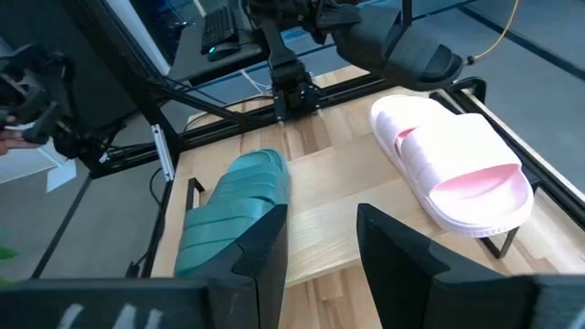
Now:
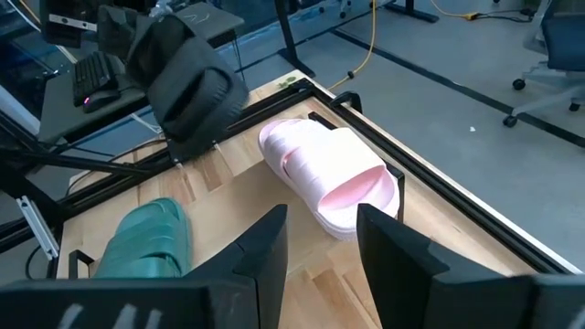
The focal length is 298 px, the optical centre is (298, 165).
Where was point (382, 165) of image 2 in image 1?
[517, 164]
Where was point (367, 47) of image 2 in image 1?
[500, 31]
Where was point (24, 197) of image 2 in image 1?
[157, 125]
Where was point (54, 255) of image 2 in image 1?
[170, 178]
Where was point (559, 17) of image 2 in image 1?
out of view
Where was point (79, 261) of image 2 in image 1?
[194, 187]
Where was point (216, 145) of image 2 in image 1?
[318, 111]
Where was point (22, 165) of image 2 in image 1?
[158, 97]
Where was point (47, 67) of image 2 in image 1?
[180, 17]
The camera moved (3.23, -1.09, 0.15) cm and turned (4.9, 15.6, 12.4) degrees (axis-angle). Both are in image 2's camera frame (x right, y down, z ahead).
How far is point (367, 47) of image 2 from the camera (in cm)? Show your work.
In image 1: (500, 31)
Lens distortion: small
Without the rotation = (500, 31) rotated by (-4.9, -15.6, -12.4) degrees = (369, 48)
Parallax in x = 369 - 367 = 2 px, too small to triangulate
Depth by eye ≈ 298.8 cm
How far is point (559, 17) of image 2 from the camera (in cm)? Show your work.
In image 1: out of view, so can't triangulate
Depth by eye ≈ 151.0 cm
